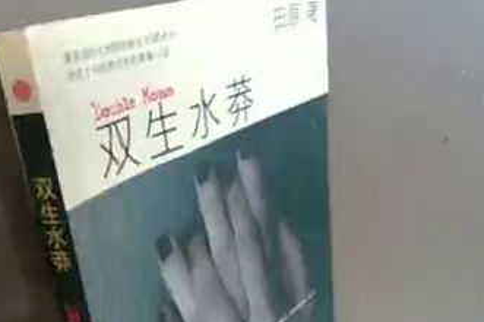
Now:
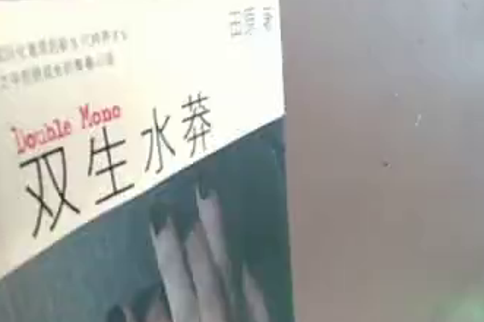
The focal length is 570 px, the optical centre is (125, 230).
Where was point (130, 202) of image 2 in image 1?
[179, 159]
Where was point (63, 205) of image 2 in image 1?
[127, 158]
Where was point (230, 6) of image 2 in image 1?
[275, 3]
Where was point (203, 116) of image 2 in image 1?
[246, 94]
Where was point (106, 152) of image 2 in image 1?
[160, 121]
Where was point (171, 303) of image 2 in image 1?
[210, 238]
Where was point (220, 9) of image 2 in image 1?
[264, 7]
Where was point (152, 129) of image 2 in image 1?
[200, 104]
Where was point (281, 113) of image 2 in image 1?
[324, 91]
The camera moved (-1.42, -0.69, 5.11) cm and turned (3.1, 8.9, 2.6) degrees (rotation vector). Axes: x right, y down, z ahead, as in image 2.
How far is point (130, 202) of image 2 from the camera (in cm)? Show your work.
Match in image 1: (179, 159)
Lens distortion: small
With the camera's turn undone = (179, 159) rotated by (-3.1, -8.9, -2.6) degrees = (88, 190)
Parallax in x = 88 - 130 = -42 px
Pixels from centre = 88 - 125 = -37 px
Depth = (focal length * move right - pixels from centre * move ahead) / parallax = (570 * (-1.42) - (-37) * 5.11) / (-42) = (-809.4 - (-189.07)) / (-42) = -620.33 / (-42) = 14.8 cm
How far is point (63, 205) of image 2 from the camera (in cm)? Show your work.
Match in image 1: (127, 158)
Lens distortion: small
With the camera's turn undone = (127, 158) rotated by (-3.1, -8.9, -2.6) degrees = (35, 191)
Parallax in x = 35 - 63 = -28 px
Pixels from centre = 35 - 125 = -90 px
Depth = (focal length * move right - pixels from centre * move ahead) / parallax = (570 * (-1.42) - (-90) * 5.11) / (-28) = (-809.4 - (-459.9)) / (-28) = -349.5 / (-28) = 12.5 cm
